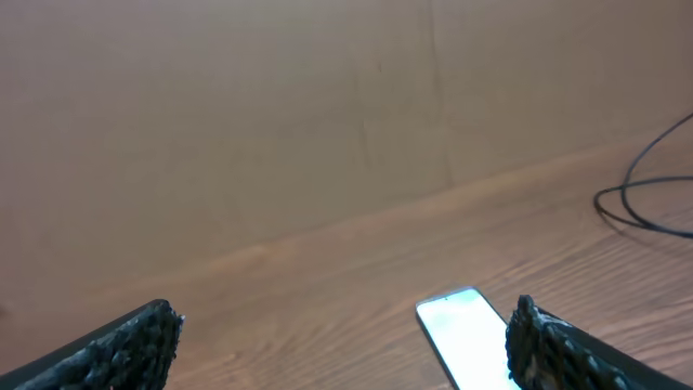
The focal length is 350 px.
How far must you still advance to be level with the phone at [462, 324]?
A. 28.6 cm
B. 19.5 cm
B
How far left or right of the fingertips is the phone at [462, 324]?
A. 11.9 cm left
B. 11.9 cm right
B
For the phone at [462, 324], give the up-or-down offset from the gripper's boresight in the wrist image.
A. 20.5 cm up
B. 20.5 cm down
B
